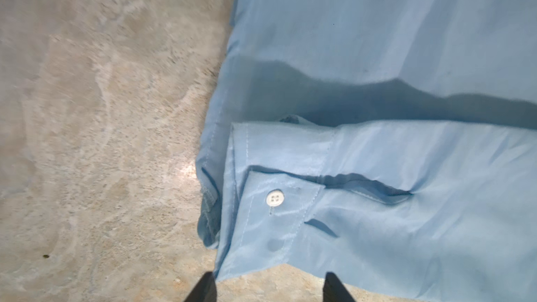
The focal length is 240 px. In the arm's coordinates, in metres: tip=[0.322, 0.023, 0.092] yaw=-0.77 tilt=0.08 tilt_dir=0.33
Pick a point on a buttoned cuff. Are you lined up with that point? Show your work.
Buttoned cuff: at (274, 198)
Where the gripper would land: (263, 203)
Gap right in the picture ≈ 0.006 m
Gap up in the picture ≈ 0.002 m
Picture right, in the arm's axes = (cos(yaw), sin(yaw)) = (cos(-0.77), sin(-0.77)) = (0.718, -0.696)
Picture up, in the arm's axes = (-sin(yaw), cos(yaw)) = (0.696, 0.718)
Move = gap right × picture right + gap up × picture up = 0.006 × (0.718, -0.696) + 0.002 × (0.696, 0.718) = (0.006, -0.003) m
New position = tip + move = (0.322, 0.023) + (0.006, -0.003) = (0.328, 0.020) m
Length of the move = √(0.006² + (-0.003)²) = 0.007 m
Lined up (within 0.02 m)? 0.007 < 0.02, so yes
